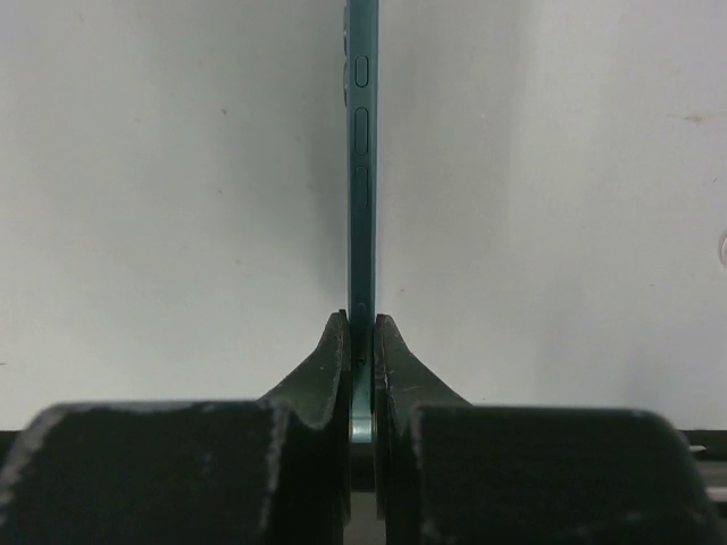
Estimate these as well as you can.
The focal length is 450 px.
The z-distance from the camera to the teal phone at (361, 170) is 5 inches.
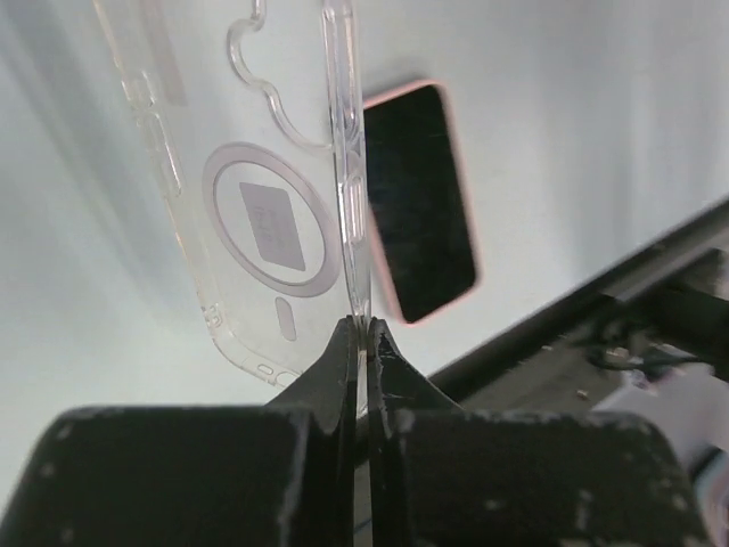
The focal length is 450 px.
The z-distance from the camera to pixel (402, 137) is 10 inches.
